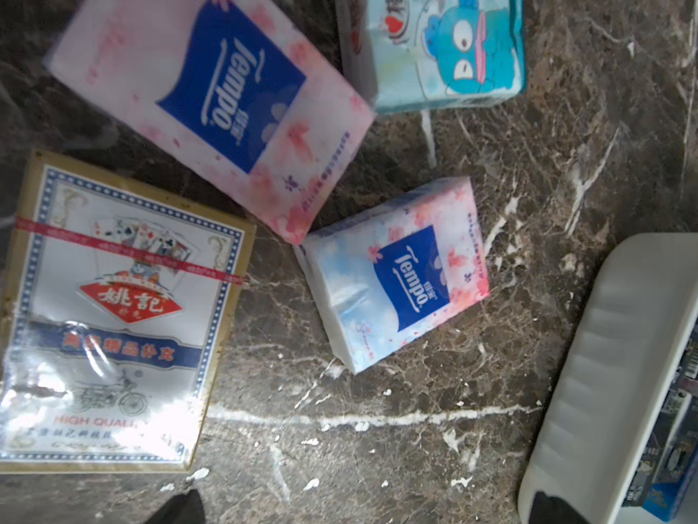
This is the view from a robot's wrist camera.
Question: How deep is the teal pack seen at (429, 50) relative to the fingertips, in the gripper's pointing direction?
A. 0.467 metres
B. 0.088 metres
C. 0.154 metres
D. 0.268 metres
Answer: B

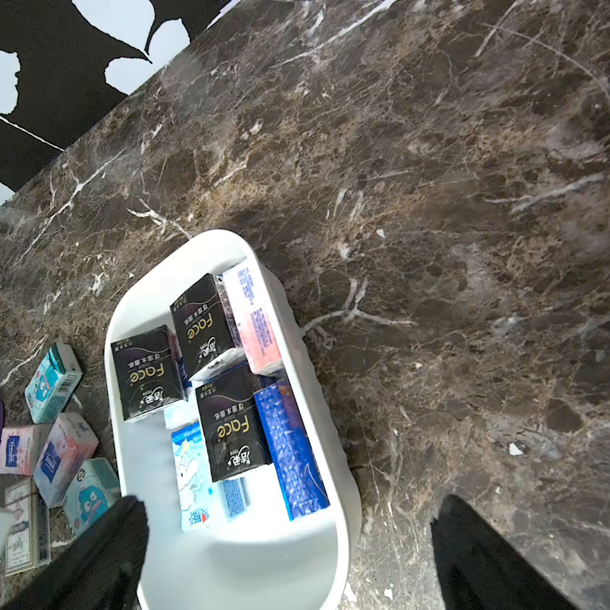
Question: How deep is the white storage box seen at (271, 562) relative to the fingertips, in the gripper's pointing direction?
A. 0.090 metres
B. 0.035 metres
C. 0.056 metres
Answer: A

